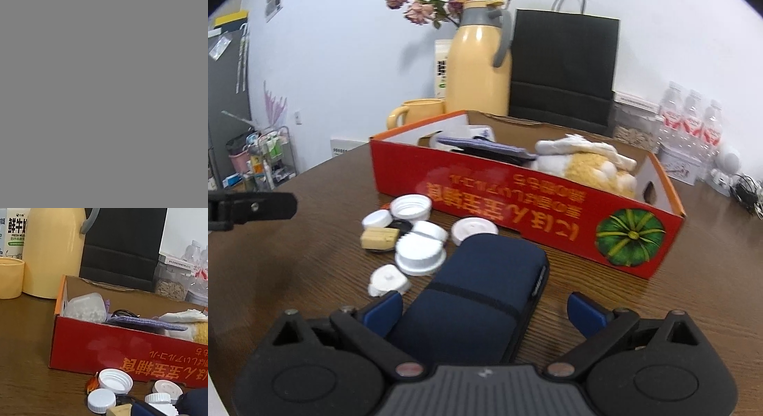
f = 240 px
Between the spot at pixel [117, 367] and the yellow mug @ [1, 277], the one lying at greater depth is the yellow mug @ [1, 277].
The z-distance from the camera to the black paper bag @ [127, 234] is 65.5 cm.
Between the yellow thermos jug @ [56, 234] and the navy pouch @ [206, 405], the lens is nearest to the navy pouch.
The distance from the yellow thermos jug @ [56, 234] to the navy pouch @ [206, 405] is 42.3 cm.
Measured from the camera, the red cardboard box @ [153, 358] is 29.1 cm away.
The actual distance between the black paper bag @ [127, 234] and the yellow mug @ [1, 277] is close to 36.9 cm.
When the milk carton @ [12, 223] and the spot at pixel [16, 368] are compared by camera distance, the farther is the milk carton @ [12, 223].
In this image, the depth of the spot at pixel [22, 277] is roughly 51.0 cm.
